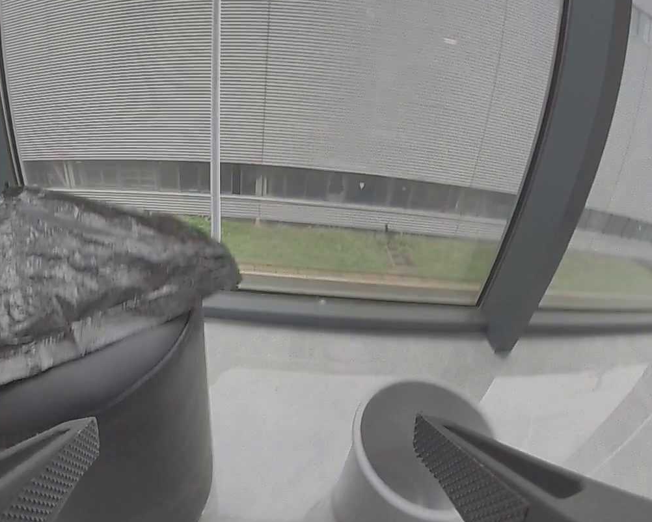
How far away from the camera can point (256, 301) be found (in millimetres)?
900

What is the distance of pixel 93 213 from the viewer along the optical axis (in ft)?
0.984

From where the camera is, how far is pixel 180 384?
0.264 metres

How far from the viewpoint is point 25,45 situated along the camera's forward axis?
498 mm

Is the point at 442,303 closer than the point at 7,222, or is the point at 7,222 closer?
the point at 7,222

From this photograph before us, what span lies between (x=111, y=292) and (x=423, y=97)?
2.432ft

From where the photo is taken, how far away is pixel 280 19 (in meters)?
0.598

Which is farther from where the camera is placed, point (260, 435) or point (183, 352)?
point (260, 435)

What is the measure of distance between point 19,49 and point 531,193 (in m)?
1.330

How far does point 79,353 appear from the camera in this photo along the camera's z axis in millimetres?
197

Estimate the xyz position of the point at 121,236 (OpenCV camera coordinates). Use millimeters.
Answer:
(-192, -23, 280)

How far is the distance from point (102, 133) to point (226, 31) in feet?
1.223

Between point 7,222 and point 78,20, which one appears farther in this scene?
point 78,20

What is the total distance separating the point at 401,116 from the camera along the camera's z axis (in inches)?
29.01

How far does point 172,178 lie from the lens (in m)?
0.733

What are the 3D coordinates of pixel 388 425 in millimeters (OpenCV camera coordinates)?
(113, 277, 549)

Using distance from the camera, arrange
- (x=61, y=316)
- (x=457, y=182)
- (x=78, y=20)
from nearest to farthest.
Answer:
(x=61, y=316) → (x=78, y=20) → (x=457, y=182)

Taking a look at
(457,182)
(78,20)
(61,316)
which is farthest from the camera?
(457,182)

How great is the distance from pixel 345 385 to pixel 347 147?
545mm

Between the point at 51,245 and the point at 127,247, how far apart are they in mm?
74

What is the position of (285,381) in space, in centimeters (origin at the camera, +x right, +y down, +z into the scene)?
(-8.5, 27.6, 74.8)

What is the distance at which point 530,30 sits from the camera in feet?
2.191

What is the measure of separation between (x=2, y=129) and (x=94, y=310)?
0.790 metres
